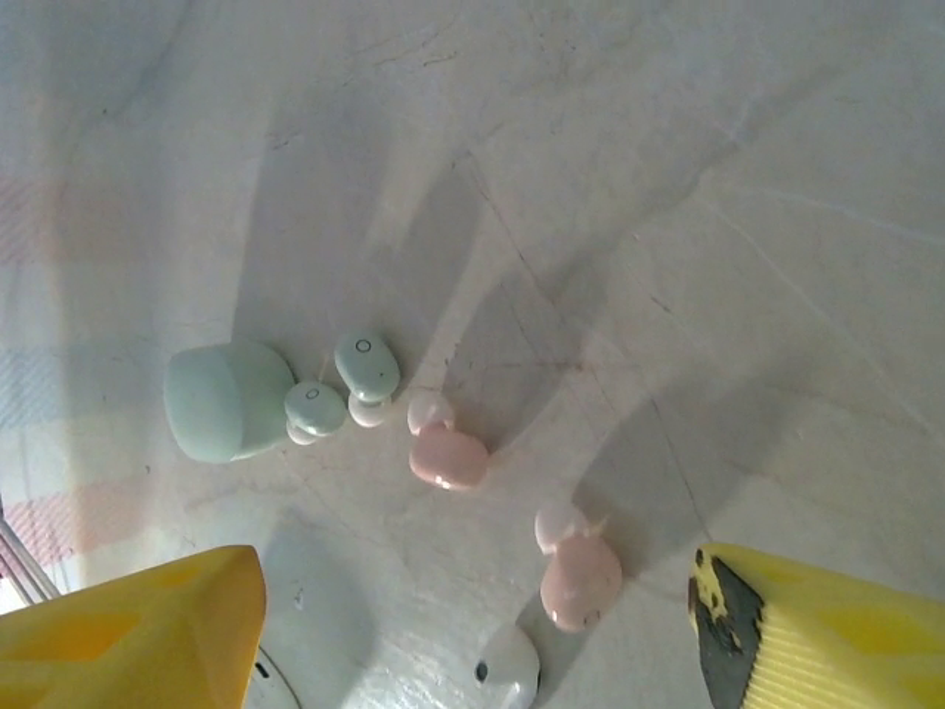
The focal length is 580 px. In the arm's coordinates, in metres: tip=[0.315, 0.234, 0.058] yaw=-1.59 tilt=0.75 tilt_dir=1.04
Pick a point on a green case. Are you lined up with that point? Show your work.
Green case: at (225, 399)
Spot straight below the gripper: (608, 491)
Offset right in the image ≈ -0.122 m
Offset up in the image ≈ 0.011 m
Image right, in the arm's axes = (cos(yaw), sin(yaw)) = (cos(-1.59), sin(-1.59)) = (-0.019, -1.000)
Image up, in the arm's axes = (-sin(yaw), cos(yaw)) = (1.000, -0.019)
Move = offset right × image right + offset up × image up = -0.122 × (-0.019, -1.000) + 0.011 × (1.000, -0.019) = (0.013, 0.122) m
Target = tip + move = (0.315, 0.234) + (0.013, 0.122) = (0.328, 0.356) m
Distance to move = √(0.013² + 0.122²) = 0.123 m
Lined up (within 0.02 m)? 0.123 ≥ 0.02, so no
